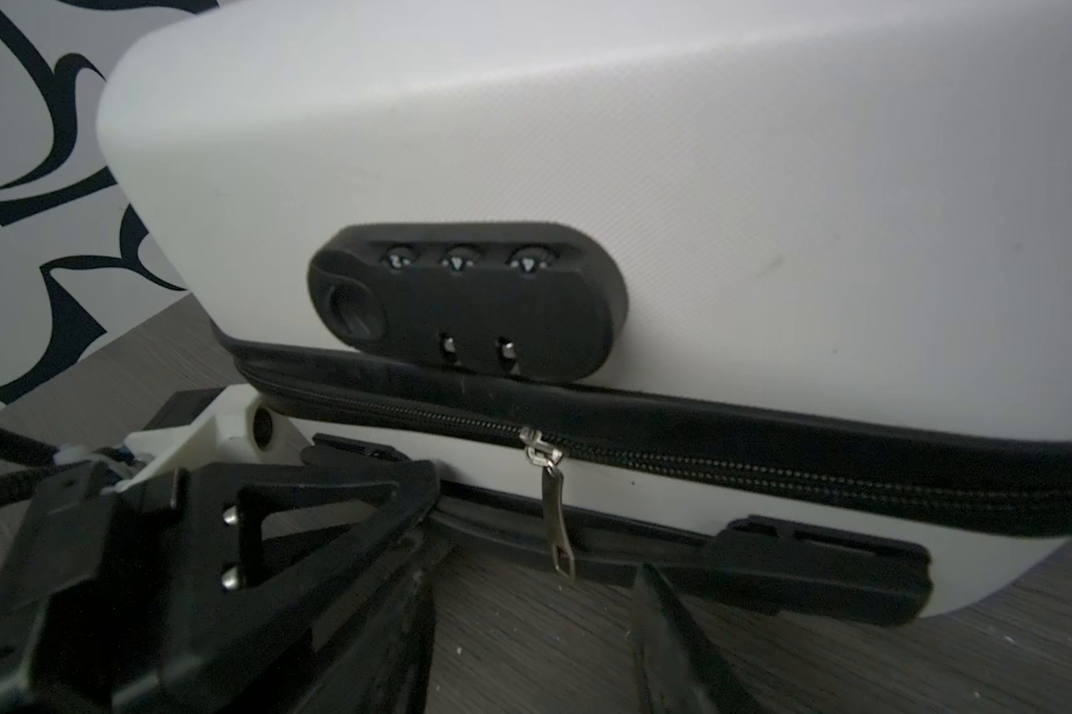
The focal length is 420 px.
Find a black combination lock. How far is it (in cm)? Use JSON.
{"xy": [480, 297], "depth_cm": 9.2}
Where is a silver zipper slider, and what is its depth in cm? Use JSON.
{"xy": [542, 454], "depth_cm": 12.6}
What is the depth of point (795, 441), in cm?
9.7
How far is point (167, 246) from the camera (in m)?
0.143
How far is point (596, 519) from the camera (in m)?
0.145
